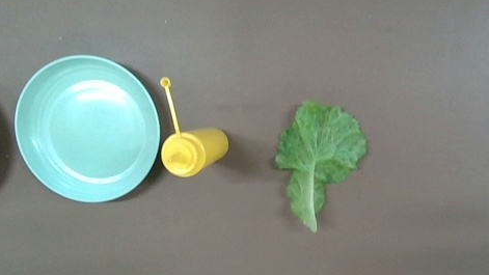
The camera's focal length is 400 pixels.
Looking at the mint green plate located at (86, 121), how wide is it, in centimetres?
about 19.9 centimetres
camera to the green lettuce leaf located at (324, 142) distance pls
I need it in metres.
about 0.547 metres
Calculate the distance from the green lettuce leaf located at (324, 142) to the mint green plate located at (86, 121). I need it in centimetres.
about 33.4 centimetres
